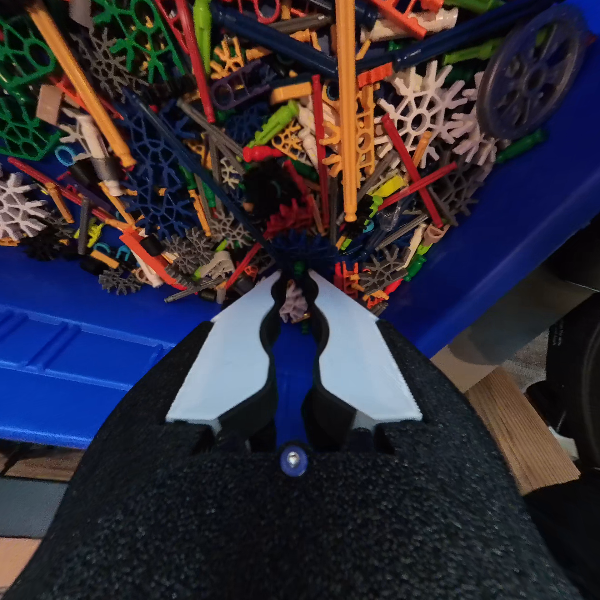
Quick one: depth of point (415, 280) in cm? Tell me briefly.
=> Roughly 15.8 cm from the viewpoint.
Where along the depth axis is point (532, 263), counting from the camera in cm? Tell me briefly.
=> Around 10.9 cm.
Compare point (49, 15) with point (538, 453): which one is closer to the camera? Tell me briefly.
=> Point (49, 15) is in front.
